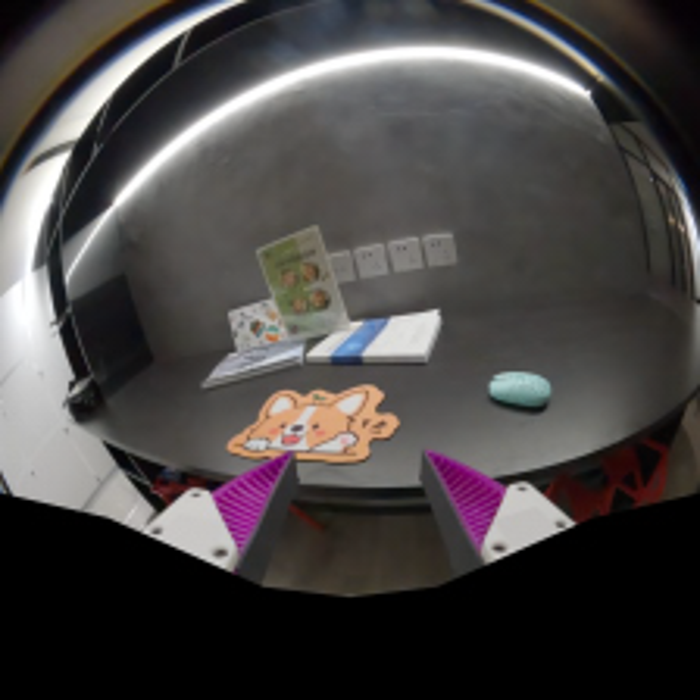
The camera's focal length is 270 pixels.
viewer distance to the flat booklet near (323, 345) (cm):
71.4
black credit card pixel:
Not in view.
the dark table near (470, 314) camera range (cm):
72.7
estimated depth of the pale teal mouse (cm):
33.6
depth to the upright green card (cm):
76.1
